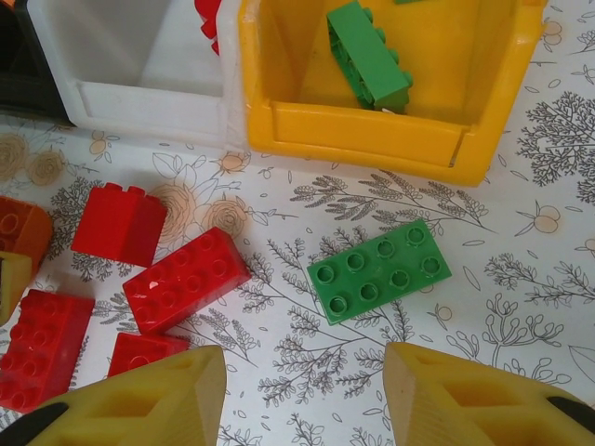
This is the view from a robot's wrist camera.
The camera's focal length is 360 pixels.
Is the yellow container @ (363,136) further away from the camera than the surface at (369,208)? (Y/N)
N.
How long would a straight line from the green lego @ (379,269) to the surface at (295,419) be? Answer in centimeters. Just the number.
9
From this vantage point, how far off is the green lego @ (379,269)? Answer in centimeters. Just the number.
18
Range to the surface at (292,399)? Answer in centimeters. Just the number.
19
Guess how far the surface at (295,419) is from the lens. Answer in centimeters. Just the number.
18
In this picture, how far from the camera is the surface at (442,73)? Answer in centimeters. Just the number.
22
the depth at the surface at (86,387)? Answer in centimeters. Just the number.
7
which one is more distant the surface at (438,383) or the surface at (397,238)
surface at (397,238)
